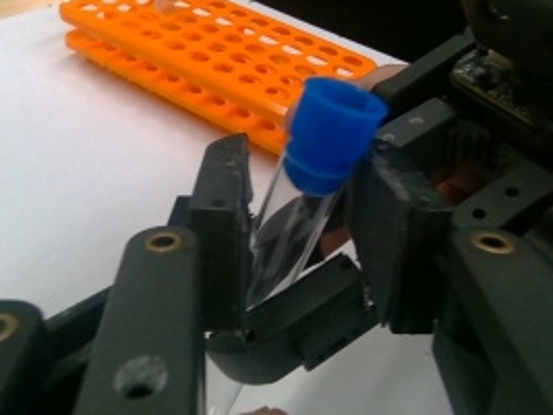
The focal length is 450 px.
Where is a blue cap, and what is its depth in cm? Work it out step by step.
Position in the image: (338, 113)
Endpoints: (301, 188), (351, 86)
Size in the image = √((351 - 301)² + (188 - 86)²) = 114 px
Actual size ≈ 2.6 cm
Distance from the camera = focal length × actual size / size in the image = 450 × 2.6 / 114 = 10.3 cm
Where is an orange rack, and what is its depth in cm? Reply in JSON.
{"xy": [214, 57], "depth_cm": 33.2}
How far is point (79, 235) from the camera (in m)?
0.25
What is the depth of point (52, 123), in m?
0.32
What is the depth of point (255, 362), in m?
0.10
